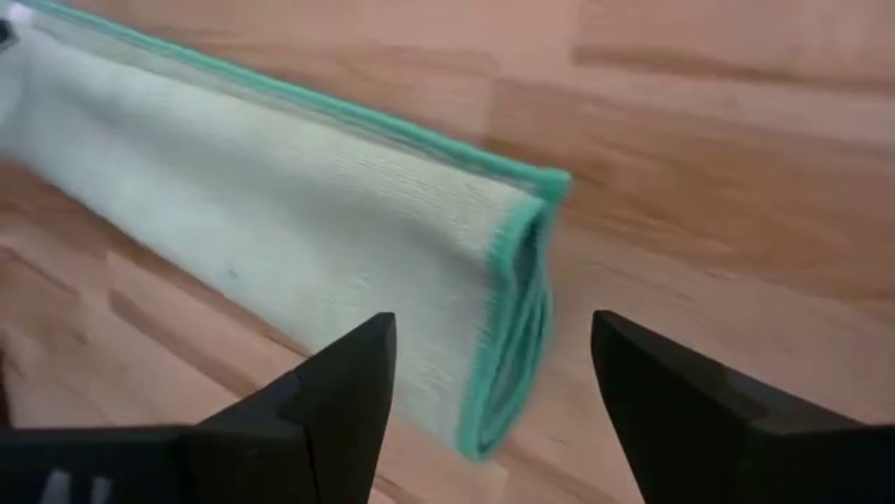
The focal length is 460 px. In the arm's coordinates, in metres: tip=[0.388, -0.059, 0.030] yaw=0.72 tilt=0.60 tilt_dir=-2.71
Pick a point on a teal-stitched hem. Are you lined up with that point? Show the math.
Teal-stitched hem: pixel (520, 310)
Going straight down, the gripper lands at: (557, 295)
Offset right in the picture ≈ -0.009 m
Offset up in the picture ≈ -0.004 m
Picture right, in the arm's axes = (cos(yaw), sin(yaw)) = (cos(0.72), sin(0.72)) = (0.752, 0.659)
Picture up, in the arm's axes = (-sin(yaw), cos(yaw)) = (-0.659, 0.752)
Move = offset right · picture right + offset up · picture up = -0.009 · (0.752, 0.659) + (-0.004) · (-0.659, 0.752) = (-0.004, -0.009) m
Target = tip + move = (0.388, -0.059) + (-0.004, -0.009) = (0.384, -0.068) m
Distance to move = √((-0.004)² + (-0.009)²) = 0.010 m
Lined up (within 0.02 m)? 0.010 < 0.02, so yes
